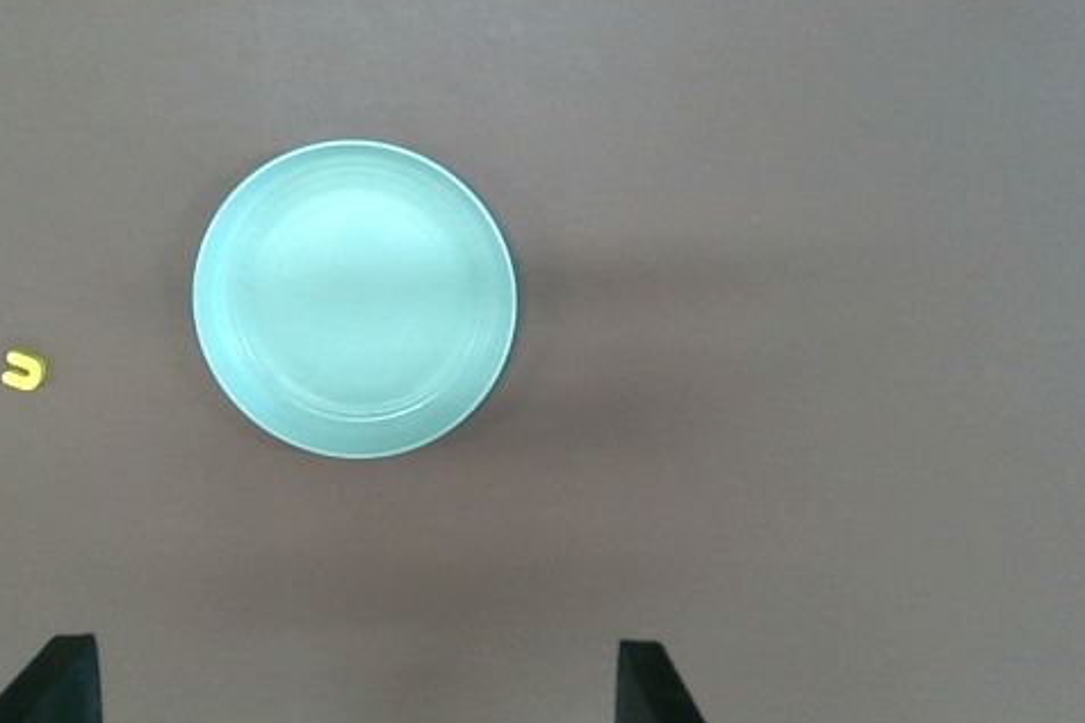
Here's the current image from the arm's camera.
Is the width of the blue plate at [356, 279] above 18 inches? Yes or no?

no

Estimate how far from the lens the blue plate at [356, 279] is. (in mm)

561 millimetres

